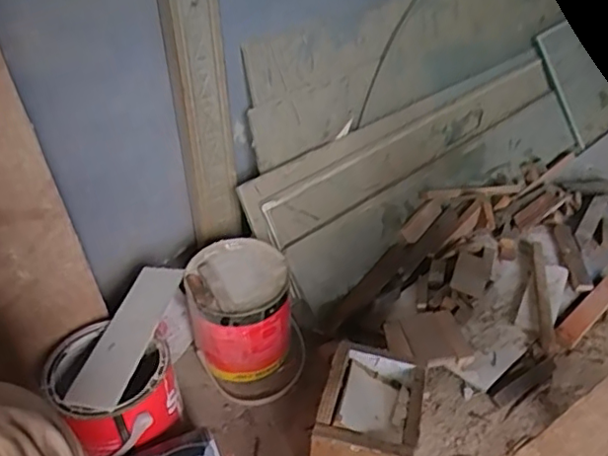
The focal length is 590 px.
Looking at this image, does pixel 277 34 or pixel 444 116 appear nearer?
pixel 277 34

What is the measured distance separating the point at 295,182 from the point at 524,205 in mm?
518

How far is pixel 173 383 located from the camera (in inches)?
29.51

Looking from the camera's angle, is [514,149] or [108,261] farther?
[514,149]

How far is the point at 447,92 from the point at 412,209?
288mm

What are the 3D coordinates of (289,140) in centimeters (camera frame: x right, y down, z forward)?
(-2.4, -14.7, 98.5)

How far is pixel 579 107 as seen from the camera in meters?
1.44

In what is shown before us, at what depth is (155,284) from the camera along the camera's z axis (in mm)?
814

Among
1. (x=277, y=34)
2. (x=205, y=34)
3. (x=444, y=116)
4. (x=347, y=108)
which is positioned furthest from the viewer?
(x=444, y=116)

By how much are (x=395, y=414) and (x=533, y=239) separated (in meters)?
0.54

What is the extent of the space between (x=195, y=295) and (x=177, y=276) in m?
0.04

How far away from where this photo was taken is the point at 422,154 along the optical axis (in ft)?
3.72

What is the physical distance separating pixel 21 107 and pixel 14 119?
16 millimetres

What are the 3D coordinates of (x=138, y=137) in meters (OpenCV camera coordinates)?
(-0.238, -0.130, 0.845)

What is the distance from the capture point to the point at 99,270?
0.88 metres

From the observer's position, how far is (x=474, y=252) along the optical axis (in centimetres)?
107.2

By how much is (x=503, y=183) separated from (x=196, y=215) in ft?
2.16

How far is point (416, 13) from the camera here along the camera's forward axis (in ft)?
3.63

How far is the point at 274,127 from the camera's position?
0.97m

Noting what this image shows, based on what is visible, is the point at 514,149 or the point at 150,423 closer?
the point at 150,423

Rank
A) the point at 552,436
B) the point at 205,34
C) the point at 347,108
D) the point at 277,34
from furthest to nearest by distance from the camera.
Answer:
the point at 347,108
the point at 277,34
the point at 205,34
the point at 552,436

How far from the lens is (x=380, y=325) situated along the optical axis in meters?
0.95

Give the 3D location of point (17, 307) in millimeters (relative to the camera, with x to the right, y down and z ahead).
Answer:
(-352, 98, 722)
